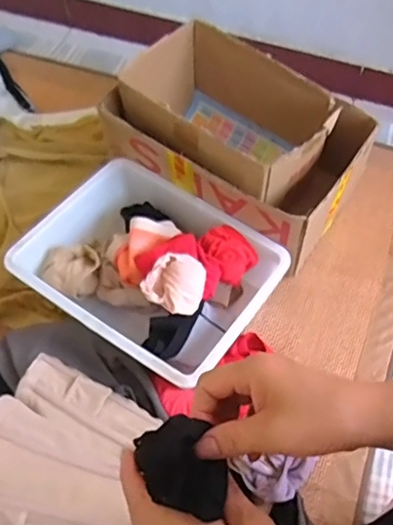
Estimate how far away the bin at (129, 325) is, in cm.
88.2
